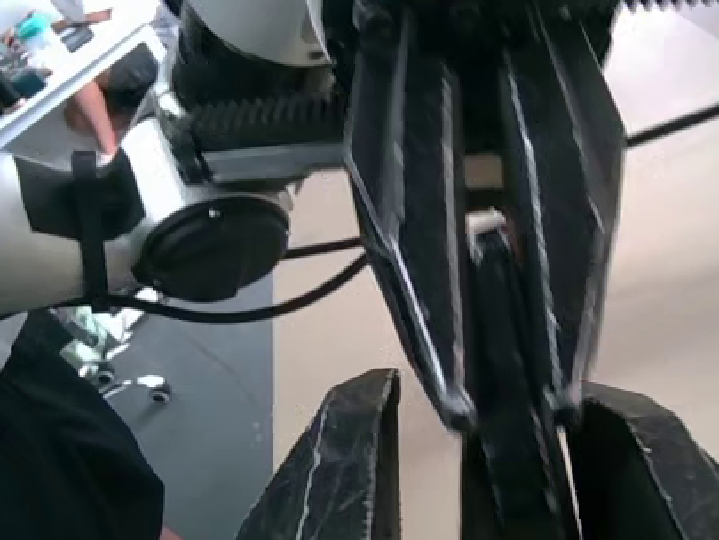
Query: how far away is the surface at (426, 288) from the camera in this shot
Give it in centimetres. Roughly is fine. Answer in a sentence.
Result: The camera is separated from the surface at (426, 288) by 8 centimeters.
Query: Find the depth of the surface at (460, 25). Give it in centimetres. Roughly is fine. Answer in a sentence.
Result: The depth of the surface at (460, 25) is 11 centimeters.
Query: What's the z-distance of the surface at (64, 443) from the camera, in centimetres? Roughly is fine. Answer in a sentence.
Result: The depth of the surface at (64, 443) is 90 centimeters.
Query: Estimate the distance between the camera and the surface at (32, 183). Give it in centimetres. Roughly is fine. Answer in a sentence.
Result: Relative to the camera, the surface at (32, 183) sits at a depth of 30 centimeters.
Query: Please report the distance between the lens and the surface at (588, 269). Give it in centimetres. Roughly is fine. Answer in a sentence.
Result: The depth of the surface at (588, 269) is 8 centimeters.
Query: Need to know if the surface at (547, 226) is further from the camera than the surface at (322, 20).
Result: no
